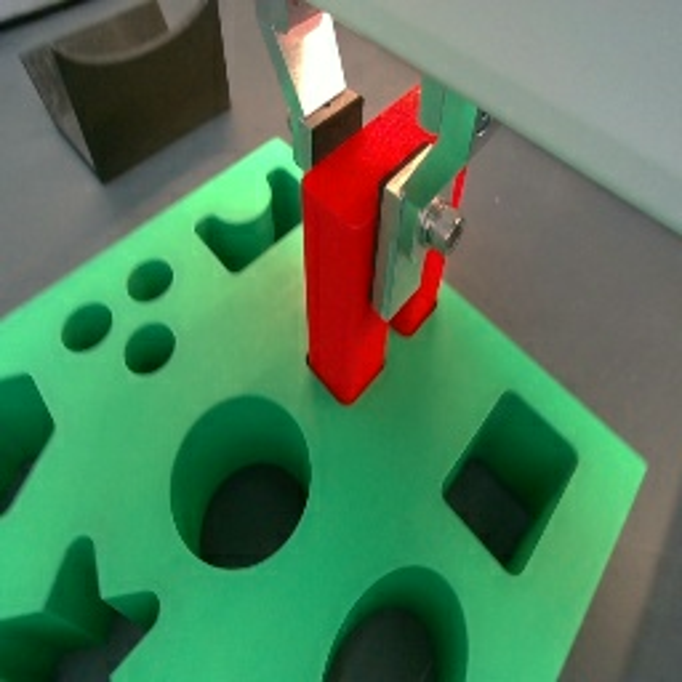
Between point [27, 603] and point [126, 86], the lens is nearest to point [27, 603].
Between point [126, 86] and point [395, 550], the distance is 290 mm.
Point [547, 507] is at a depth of 176 mm.
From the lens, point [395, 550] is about 148 mm away.
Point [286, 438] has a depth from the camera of 187 mm.
